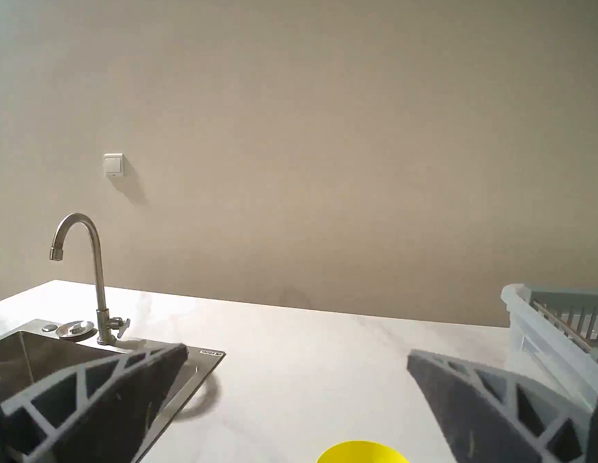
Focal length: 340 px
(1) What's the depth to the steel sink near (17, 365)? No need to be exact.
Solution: 566 mm
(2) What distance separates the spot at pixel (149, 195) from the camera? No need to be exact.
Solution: 1196 mm
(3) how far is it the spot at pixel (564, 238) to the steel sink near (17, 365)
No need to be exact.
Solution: 1519 mm
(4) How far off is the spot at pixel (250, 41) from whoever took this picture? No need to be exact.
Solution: 1052 mm
